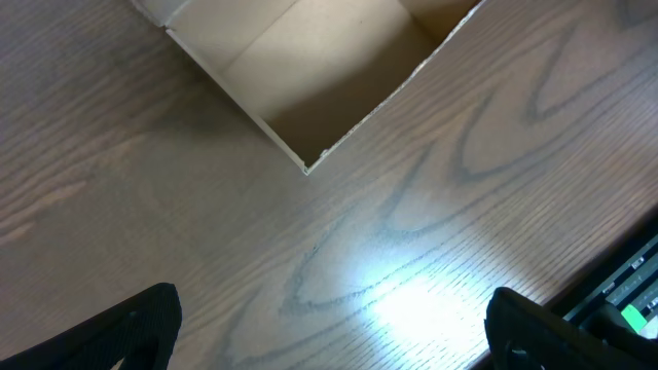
the box at [309, 60] camera depth: 33 centimeters
hand lateral shift for the box at [309, 60]: 2 centimeters left
TCP vertical move in camera frame for the box at [309, 60]: Up
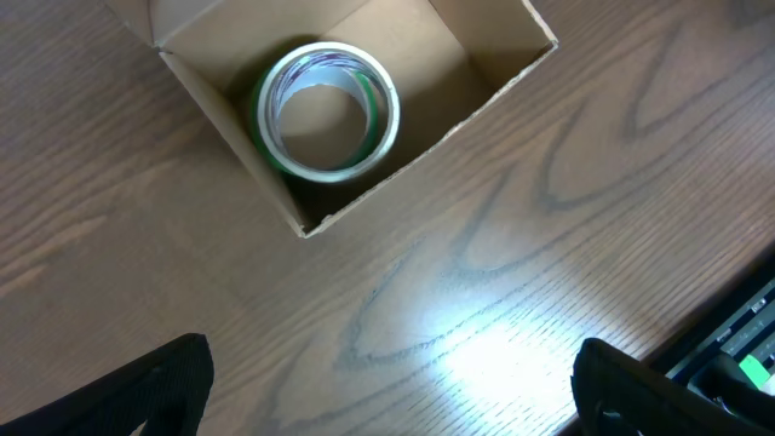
the box at [455, 47] camera depth: 33 centimeters
hand lateral shift for the box at [455, 47]: 6 centimeters right
TCP vertical move in camera frame for the box at [455, 47]: Up
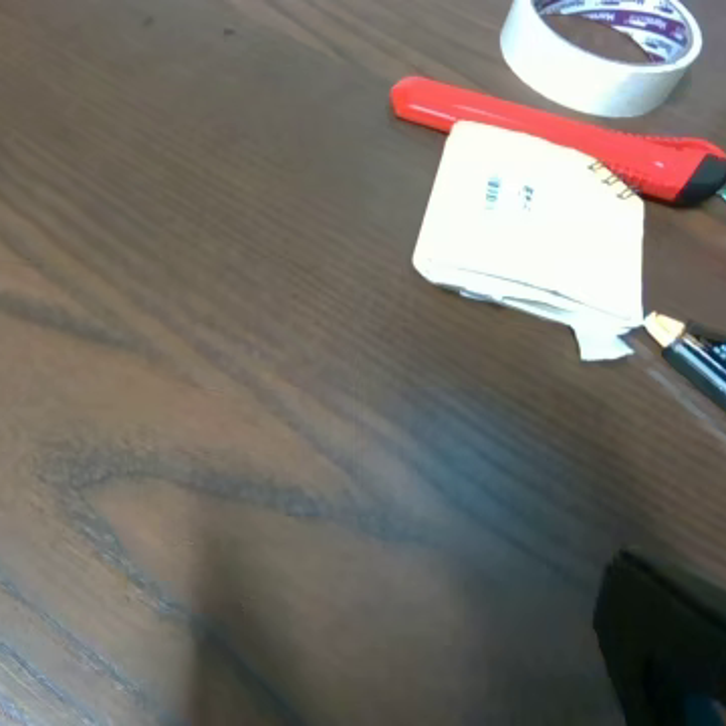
the white tape roll at [603, 87] camera depth: 30 centimeters
hand lateral shift for the white tape roll at [603, 87]: 14 centimeters right
TCP vertical move in camera frame for the white tape roll at [603, 87]: Up
